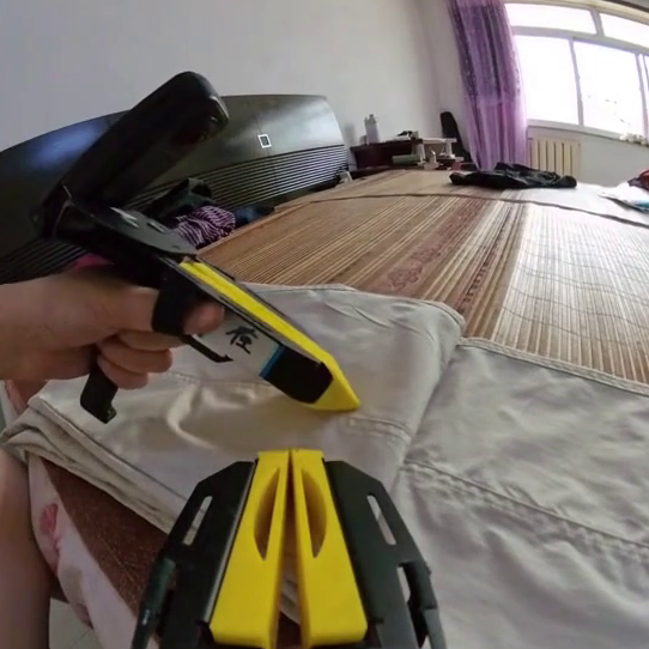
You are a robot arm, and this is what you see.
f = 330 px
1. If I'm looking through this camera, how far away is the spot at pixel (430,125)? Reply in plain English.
The depth of the spot at pixel (430,125) is 3436 mm.
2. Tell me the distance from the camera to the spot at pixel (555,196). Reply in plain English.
The z-distance from the camera to the spot at pixel (555,196) is 935 mm.
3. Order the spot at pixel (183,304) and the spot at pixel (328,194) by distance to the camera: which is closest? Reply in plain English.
Depth-wise, of the spot at pixel (183,304) and the spot at pixel (328,194), the nearer is the spot at pixel (183,304).
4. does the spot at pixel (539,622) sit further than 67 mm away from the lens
yes
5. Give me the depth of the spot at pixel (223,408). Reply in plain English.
From the lens, the spot at pixel (223,408) is about 248 mm away.
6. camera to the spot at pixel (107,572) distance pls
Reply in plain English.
The spot at pixel (107,572) is at a depth of 155 mm.
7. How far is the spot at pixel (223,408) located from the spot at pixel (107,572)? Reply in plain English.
The distance separating the spot at pixel (223,408) and the spot at pixel (107,572) is roughly 153 mm.
